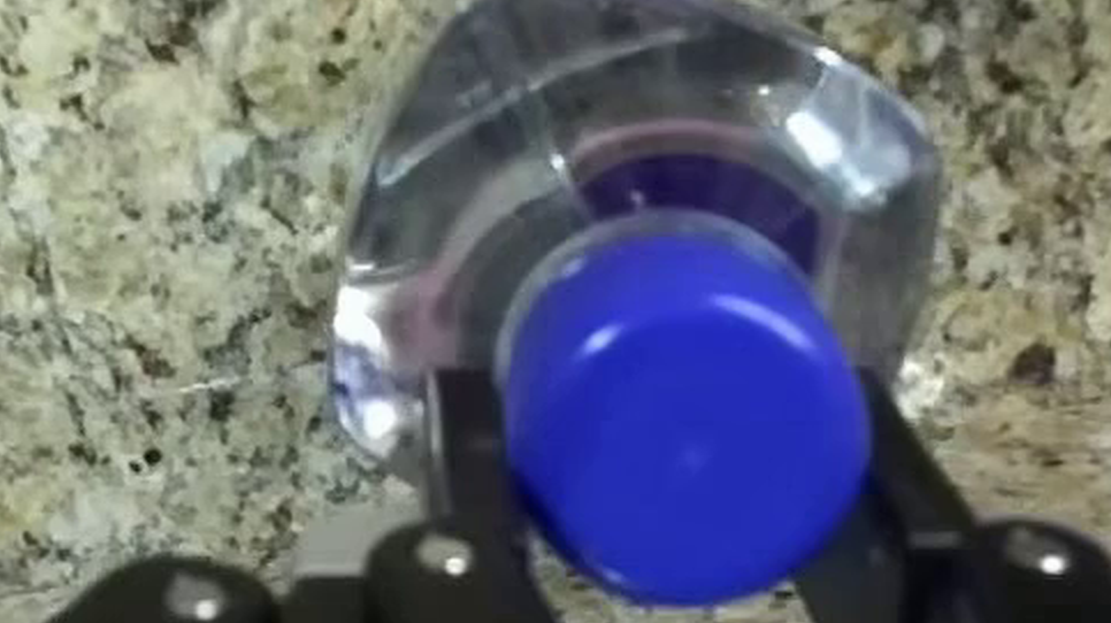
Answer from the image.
### Would the claim that the bottle at 647,194 is smaller than the blue cap at 686,405 be incorrect for the real objects?
[A] yes [B] no
[A] yes

### If only a small patch of counter is free, is the bottle at 647,194 the worse one to put there rather than the blue cap at 686,405?
[A] yes [B] no
[A] yes

### In a y-up frame laid over the photo, is the y component of the offset vector from the blue cap at 686,405 toward the bottle at 647,194 positive or negative?
[A] positive [B] negative
[A] positive

